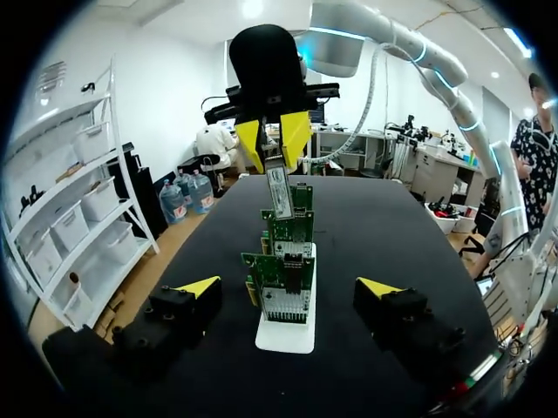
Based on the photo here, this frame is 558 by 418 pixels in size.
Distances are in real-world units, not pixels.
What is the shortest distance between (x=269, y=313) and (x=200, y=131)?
2413mm

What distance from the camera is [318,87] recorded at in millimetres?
160

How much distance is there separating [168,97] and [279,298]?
2.765 metres

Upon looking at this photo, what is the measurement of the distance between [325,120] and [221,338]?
9.950ft

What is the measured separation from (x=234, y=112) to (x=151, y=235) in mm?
1621

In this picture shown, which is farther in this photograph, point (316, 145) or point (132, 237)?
point (316, 145)

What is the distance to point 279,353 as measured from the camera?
0.635ft

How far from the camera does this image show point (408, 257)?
1.079ft

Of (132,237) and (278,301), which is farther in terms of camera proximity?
(132,237)

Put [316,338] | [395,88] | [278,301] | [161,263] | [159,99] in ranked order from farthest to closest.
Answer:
[395,88]
[159,99]
[161,263]
[316,338]
[278,301]

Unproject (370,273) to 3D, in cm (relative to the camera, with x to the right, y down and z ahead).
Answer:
(15.6, 11.5, 30.8)

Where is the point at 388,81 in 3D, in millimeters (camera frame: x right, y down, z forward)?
(1641, -2141, 2067)

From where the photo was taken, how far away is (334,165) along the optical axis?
231.9 cm

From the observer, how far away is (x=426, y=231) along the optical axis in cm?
39.8

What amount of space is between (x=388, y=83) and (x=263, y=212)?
3269 mm

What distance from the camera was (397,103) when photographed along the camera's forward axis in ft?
7.280

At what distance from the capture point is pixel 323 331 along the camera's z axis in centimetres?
22.1

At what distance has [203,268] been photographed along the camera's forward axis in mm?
330

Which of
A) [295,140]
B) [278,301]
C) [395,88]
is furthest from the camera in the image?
[395,88]

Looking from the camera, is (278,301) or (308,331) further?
(308,331)

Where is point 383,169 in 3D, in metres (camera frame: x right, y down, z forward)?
(1.036, -0.472, 1.757)

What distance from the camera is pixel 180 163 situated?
2.245m

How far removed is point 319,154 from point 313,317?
8.267 feet
